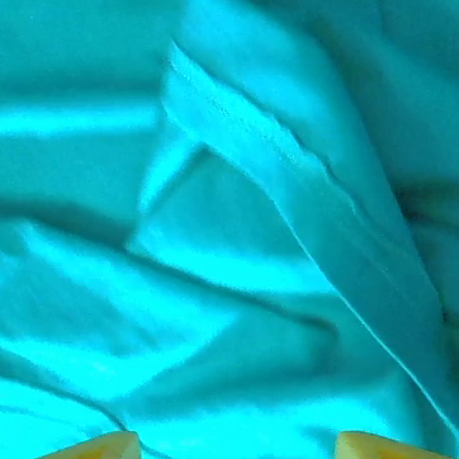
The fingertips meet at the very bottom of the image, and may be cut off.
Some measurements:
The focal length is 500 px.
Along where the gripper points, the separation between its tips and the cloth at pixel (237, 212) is nine centimetres.
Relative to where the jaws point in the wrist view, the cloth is two centimetres up.
